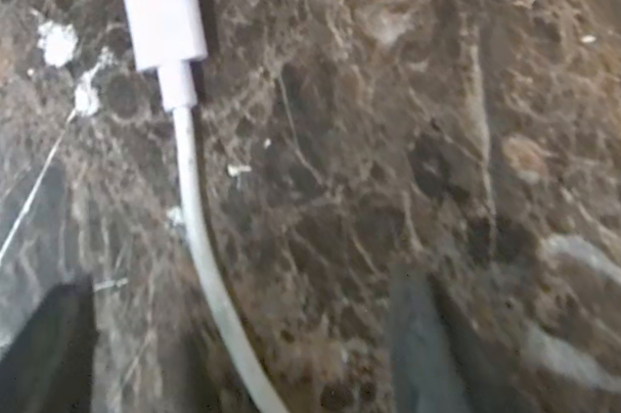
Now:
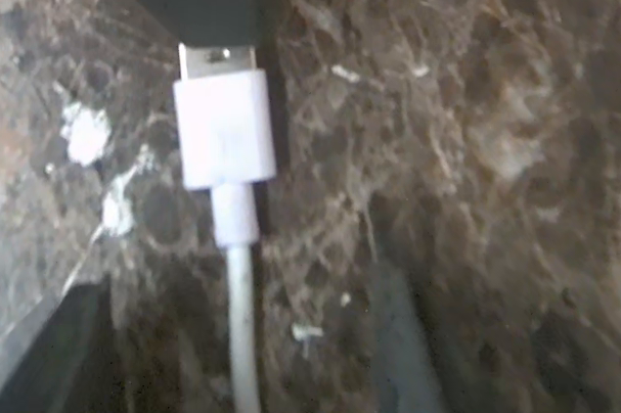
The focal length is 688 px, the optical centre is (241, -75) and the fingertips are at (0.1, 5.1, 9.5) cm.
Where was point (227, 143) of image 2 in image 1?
[167, 30]
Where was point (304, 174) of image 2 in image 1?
[230, 56]
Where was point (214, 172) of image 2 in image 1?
[158, 55]
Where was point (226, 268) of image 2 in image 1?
[173, 127]
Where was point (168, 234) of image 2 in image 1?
[127, 110]
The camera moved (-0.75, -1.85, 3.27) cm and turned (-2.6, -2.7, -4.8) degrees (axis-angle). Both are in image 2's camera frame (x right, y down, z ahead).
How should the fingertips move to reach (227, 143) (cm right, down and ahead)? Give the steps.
Same point in image 1: (167, 30)
Lens distortion: small
Without the rotation = (167, 30) rotated by (2.6, 2.7, 4.8) degrees = (193, -7)
Disparity in y = -7 - 143 = -150 px
Pixels from centre = -7 - (-75) = 68 px
Depth = (focal length * move down - pixels from centre * move ahead) / disparity = (688 * (-1.85) - 68 * 3.27) / (-150) = (-1272.8 - 222.36) / (-150) = -1495.16 / (-150) = 10.0 cm
Right of the camera ~ -0.2 cm
Down from the camera ~ 2.9 cm
Offset = (right, down, depth) - fingertips = (-0.2, 2.9, 10.0) - (0.1, 5.1, 9.5) = (-0.3, -2.2, 0.5) cm
Between the fingers? maybe
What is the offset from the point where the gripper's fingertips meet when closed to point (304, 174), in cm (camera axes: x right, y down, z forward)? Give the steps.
Same point in image 1: (230, 56)
Lens distortion: small
Without the rotation = (230, 56) rotated by (2.6, 2.7, 4.8) degrees = (253, 24)
Disparity in y = 24 - 174 = -150 px
Pixels from centre = 24 - (-75) = 99 px
Depth = (focal length * move down - pixels from centre * move ahead) / disparity = (688 * (-1.85) - 99 * 3.27) / (-150) = (-1272.8 - 323.73) / (-150) = -1596.53 / (-150) = 10.6 cm
Right of the camera ~ 1.0 cm
Down from the camera ~ 3.6 cm
Offset = (right, down, depth) - fingertips = (1.0, 3.6, 10.6) - (0.1, 5.1, 9.5) = (0.9, -1.5, 1.1) cm
Between the fingers? no
